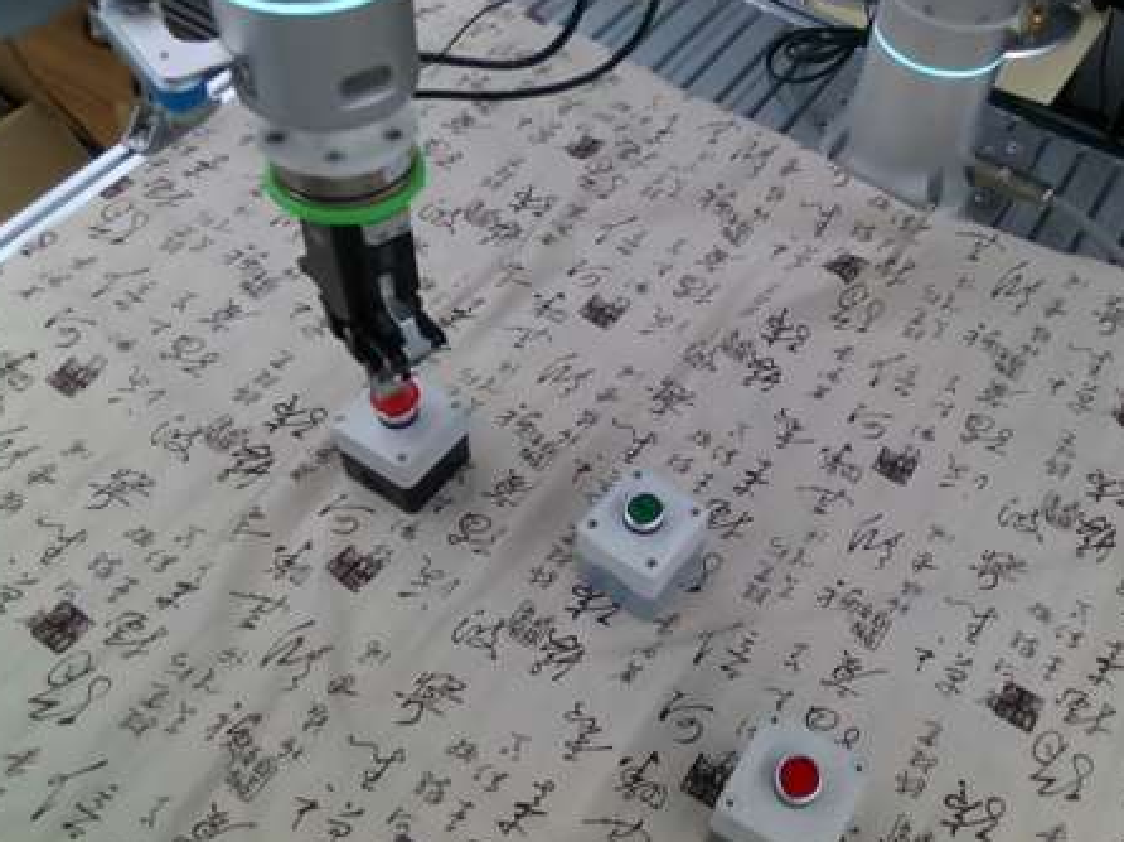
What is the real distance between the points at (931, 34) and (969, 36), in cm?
3.2
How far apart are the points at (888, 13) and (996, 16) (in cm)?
9.6
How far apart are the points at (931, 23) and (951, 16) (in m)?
0.019
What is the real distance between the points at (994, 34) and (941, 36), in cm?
4.7
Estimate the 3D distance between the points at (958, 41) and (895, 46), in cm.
5.9
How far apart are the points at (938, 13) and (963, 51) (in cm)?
4.4
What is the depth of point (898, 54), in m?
1.024
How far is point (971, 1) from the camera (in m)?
0.960
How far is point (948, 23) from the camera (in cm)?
97.9
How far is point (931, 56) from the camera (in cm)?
100.7
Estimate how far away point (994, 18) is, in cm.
98.0
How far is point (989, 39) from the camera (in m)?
0.997
